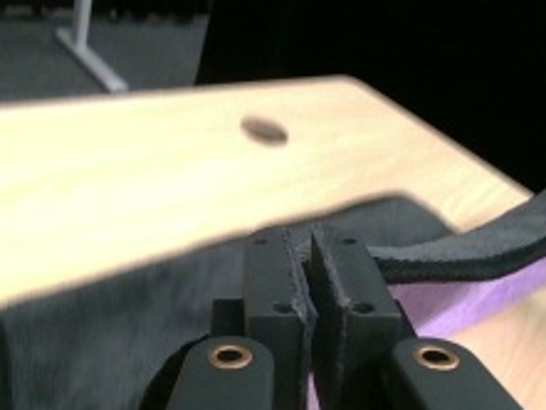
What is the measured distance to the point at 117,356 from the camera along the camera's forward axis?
0.266m

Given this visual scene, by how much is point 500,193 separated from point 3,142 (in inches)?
19.18

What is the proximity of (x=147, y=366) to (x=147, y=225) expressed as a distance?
0.118m

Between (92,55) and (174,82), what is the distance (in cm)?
33.6

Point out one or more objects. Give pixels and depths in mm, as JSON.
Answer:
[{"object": "cloth", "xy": [102, 337], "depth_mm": 268}]

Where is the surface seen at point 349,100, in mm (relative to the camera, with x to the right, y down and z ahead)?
(92, -127, 665)

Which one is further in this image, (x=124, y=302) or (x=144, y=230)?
(x=144, y=230)

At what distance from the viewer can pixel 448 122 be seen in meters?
1.132

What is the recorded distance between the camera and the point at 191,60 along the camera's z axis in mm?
2491

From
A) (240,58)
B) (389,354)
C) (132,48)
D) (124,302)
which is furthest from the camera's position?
(132,48)

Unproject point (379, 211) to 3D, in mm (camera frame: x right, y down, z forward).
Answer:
(87, 6, 445)

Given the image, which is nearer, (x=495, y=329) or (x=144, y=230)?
(x=144, y=230)

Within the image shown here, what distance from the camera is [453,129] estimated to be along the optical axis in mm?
1125

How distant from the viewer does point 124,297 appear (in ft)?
0.945

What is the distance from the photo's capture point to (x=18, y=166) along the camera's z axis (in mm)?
368

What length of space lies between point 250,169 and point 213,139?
0.048 meters

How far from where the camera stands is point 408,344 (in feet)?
0.241

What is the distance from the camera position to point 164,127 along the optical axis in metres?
0.475
